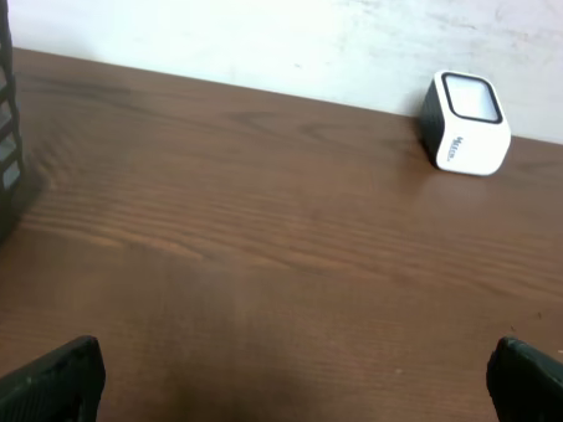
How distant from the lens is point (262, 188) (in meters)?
0.407

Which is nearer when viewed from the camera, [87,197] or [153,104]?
[87,197]

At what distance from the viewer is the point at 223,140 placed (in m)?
0.463

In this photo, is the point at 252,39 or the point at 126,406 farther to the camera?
the point at 252,39

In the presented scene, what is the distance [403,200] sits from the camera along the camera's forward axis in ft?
1.416

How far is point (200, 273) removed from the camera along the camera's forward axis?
311 mm

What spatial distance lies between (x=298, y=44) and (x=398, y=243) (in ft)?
1.054

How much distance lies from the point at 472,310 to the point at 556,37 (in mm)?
434

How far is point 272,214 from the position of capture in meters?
0.379

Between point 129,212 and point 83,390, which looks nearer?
point 83,390

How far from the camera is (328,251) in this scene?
35.2 centimetres

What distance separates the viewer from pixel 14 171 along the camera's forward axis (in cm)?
28.8

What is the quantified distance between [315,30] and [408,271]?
13.96 inches

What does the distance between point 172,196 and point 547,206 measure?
1.412ft

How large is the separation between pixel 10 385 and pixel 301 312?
0.239 m

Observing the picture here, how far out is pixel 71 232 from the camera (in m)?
0.321

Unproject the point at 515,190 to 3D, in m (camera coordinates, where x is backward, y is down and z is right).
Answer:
(-0.490, -0.025, 0.290)

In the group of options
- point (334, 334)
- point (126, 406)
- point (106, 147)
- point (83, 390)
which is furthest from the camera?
point (106, 147)

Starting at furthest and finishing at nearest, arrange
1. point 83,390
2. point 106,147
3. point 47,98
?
point 47,98 → point 106,147 → point 83,390

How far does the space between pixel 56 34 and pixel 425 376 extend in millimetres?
604

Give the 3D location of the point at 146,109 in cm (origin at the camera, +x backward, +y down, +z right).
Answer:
(-49.0, -12.2, -16.2)

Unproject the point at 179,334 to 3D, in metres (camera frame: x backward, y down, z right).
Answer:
(-0.268, 0.082, -0.067)

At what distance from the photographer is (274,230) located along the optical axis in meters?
0.362
